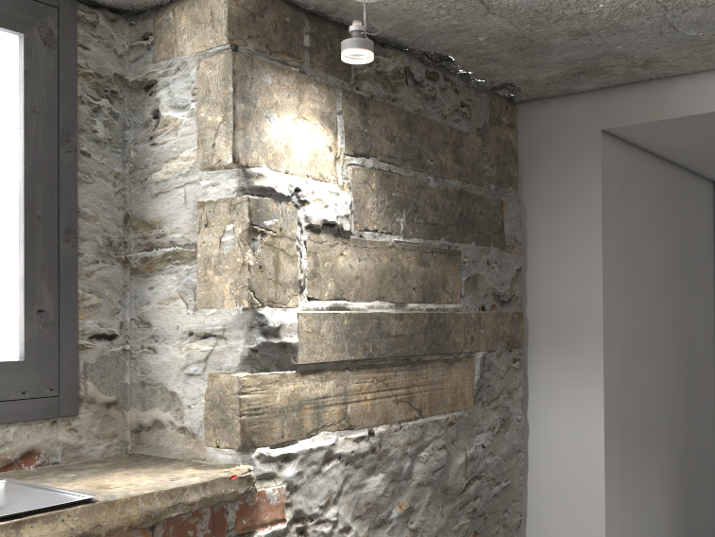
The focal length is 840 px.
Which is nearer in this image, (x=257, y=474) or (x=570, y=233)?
(x=257, y=474)

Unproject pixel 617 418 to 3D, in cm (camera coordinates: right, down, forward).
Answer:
(89, 51, 280)

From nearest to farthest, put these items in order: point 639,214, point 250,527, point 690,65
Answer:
point 250,527, point 690,65, point 639,214

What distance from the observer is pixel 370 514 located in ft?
7.10

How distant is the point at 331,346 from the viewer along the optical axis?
206cm

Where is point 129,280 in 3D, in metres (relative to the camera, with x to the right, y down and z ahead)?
(-0.55, 0.03, 2.05)

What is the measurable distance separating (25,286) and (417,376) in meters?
1.06

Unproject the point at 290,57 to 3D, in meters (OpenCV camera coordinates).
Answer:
(-0.16, -0.50, 2.01)

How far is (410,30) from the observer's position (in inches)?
87.7

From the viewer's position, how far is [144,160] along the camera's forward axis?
6.72 feet

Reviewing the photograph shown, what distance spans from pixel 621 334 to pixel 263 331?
1484 mm

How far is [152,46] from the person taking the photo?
6.77ft

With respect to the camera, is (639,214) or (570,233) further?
(639,214)

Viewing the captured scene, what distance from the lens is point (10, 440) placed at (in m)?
1.81

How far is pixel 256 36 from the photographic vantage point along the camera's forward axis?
193 centimetres

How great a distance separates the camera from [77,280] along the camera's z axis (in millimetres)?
1949

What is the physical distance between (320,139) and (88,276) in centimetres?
64

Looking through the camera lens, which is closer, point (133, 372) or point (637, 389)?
point (133, 372)

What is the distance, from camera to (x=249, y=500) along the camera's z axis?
71.2 inches

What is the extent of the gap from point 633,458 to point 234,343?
170 centimetres

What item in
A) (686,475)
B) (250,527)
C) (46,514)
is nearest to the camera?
(46,514)

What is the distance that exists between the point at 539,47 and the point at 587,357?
103cm

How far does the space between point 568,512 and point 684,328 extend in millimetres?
1082
